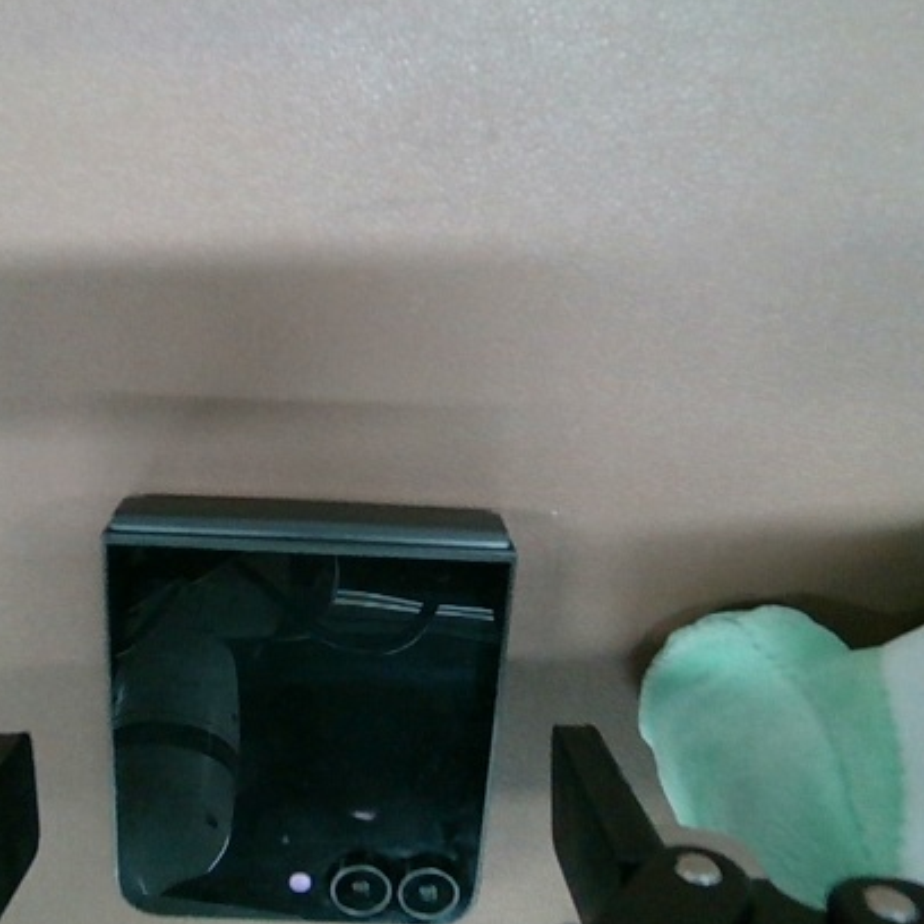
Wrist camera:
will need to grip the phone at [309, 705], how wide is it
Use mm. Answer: 70mm
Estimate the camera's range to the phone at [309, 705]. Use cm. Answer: 16.0cm
